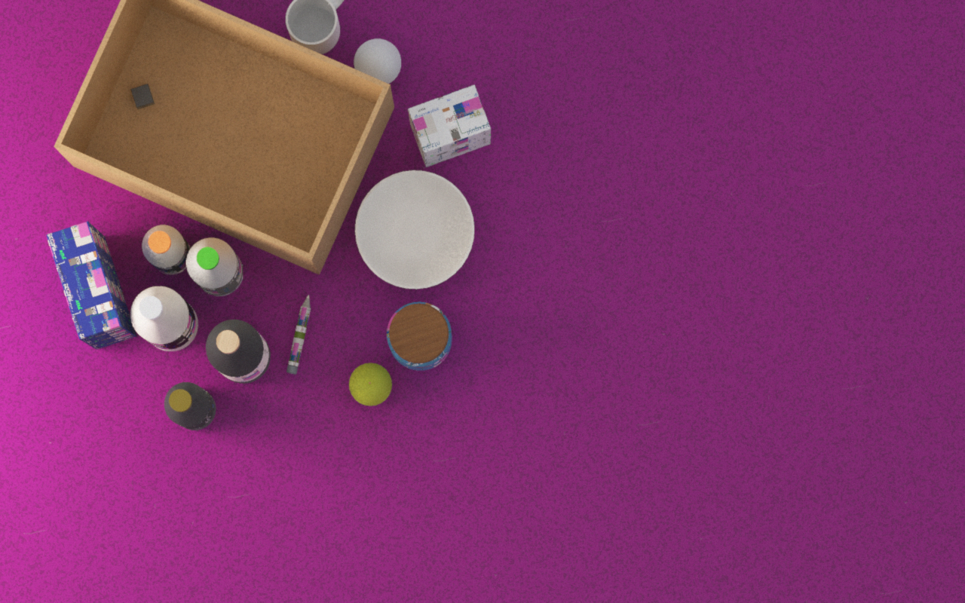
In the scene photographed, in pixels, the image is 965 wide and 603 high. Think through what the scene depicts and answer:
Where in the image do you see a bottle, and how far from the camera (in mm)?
[166, 249], 4589 mm

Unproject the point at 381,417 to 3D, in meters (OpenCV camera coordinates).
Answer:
(-0.141, 0.162, 4.749)

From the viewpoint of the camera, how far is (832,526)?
473.7 centimetres

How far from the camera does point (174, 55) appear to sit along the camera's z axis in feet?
15.706

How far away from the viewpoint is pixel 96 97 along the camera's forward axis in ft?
15.326

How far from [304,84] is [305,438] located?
0.500 metres

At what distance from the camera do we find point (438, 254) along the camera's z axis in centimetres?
476.1

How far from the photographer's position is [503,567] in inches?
186.29

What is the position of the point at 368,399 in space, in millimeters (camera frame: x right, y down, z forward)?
(-159, 136, 4703)

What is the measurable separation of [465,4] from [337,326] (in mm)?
492

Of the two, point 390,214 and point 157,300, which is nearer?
point 157,300

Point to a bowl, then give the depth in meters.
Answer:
(415, 229), 4.766 meters

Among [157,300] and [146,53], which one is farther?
[146,53]

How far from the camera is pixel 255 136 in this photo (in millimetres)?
4778

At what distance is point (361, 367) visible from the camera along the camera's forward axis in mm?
4712

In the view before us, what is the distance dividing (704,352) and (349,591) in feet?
1.968

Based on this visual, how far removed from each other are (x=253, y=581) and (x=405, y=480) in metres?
0.254

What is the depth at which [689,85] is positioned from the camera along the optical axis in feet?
15.707
